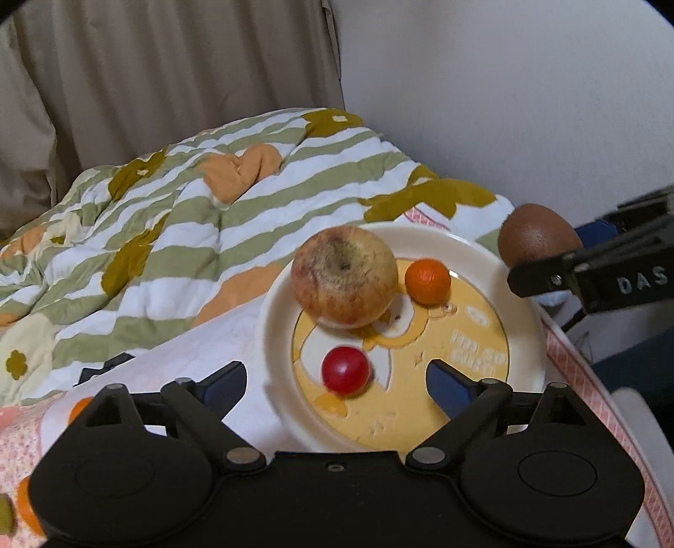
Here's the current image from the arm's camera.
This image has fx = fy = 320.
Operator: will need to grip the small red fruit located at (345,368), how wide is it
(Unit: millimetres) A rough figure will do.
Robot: 31
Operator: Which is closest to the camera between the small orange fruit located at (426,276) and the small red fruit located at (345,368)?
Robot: small red fruit
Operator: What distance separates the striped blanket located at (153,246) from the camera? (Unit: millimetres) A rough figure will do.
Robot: 537
